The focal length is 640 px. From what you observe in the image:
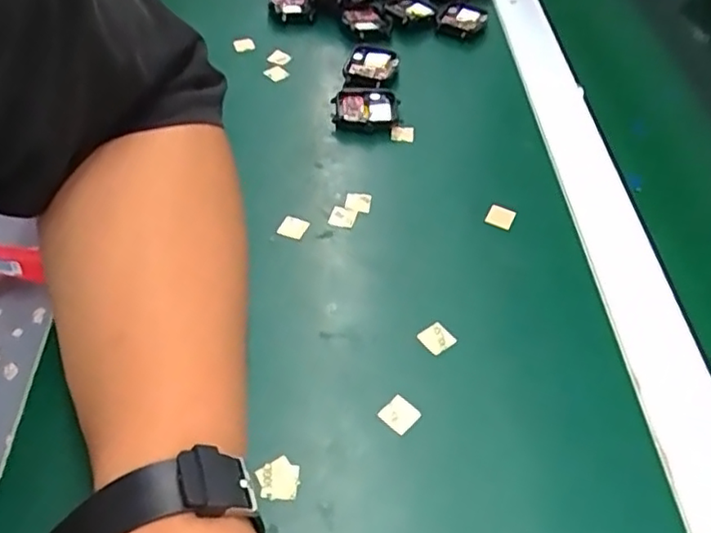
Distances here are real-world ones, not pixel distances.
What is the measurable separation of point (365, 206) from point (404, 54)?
0.17 metres

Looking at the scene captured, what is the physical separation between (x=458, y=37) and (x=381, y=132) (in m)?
0.15

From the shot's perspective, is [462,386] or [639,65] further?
[639,65]

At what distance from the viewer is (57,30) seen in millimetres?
244

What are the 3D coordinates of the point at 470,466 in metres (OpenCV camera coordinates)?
(0.053, 0.092, 0.294)

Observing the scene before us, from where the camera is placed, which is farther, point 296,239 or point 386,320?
point 296,239

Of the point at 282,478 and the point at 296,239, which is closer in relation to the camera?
the point at 282,478

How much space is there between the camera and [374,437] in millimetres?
301

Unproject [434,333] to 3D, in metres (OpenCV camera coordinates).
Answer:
(0.042, 0.035, 0.338)

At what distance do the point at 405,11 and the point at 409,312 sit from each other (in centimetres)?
30.6

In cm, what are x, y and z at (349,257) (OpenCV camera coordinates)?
(-0.4, -0.6, 37.7)

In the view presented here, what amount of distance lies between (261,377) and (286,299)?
5.0 centimetres

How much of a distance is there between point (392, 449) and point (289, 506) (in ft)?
0.18

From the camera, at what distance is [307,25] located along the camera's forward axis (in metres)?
0.53

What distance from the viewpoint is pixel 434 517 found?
278mm

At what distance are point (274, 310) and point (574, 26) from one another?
2.385 feet

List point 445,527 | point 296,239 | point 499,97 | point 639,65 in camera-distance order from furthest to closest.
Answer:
point 639,65
point 499,97
point 296,239
point 445,527

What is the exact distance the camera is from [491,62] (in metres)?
0.52

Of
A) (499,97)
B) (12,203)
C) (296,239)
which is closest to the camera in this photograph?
(12,203)

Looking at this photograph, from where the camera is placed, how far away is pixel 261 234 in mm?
373

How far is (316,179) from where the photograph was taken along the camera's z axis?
410mm

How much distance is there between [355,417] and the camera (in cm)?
30.6

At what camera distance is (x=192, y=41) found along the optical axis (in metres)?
0.33
